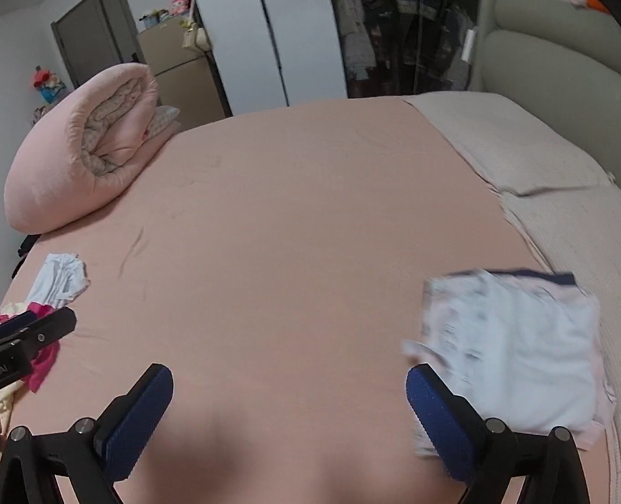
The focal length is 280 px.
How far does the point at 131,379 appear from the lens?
0.29 meters

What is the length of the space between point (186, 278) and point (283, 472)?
1.045ft

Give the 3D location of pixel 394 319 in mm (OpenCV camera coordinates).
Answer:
(97, 75, 304)

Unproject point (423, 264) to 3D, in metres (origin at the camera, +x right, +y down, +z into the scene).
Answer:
(0.150, 0.014, 0.351)

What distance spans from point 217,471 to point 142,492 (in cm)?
11.3

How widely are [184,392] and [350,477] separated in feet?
0.70

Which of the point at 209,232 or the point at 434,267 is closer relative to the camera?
the point at 434,267

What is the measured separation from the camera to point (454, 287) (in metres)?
0.30

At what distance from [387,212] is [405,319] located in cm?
19.4

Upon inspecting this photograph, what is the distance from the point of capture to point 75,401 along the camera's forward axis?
0.27 meters

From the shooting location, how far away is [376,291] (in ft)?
1.10

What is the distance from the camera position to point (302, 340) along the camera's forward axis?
12.03 inches

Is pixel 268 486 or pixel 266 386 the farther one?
pixel 266 386

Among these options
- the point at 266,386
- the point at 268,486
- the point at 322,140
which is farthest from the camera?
the point at 322,140

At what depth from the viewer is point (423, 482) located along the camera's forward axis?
173 mm

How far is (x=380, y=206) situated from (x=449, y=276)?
17.3cm

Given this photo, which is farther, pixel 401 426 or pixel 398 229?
pixel 398 229

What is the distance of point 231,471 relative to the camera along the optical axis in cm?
20.7

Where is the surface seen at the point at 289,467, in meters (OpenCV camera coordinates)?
(-0.017, 0.203, 0.207)

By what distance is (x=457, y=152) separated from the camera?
0.54m

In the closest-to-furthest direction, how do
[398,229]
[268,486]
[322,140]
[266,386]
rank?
1. [268,486]
2. [266,386]
3. [398,229]
4. [322,140]

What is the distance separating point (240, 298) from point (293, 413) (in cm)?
17.2

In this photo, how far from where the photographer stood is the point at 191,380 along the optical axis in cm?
28.8
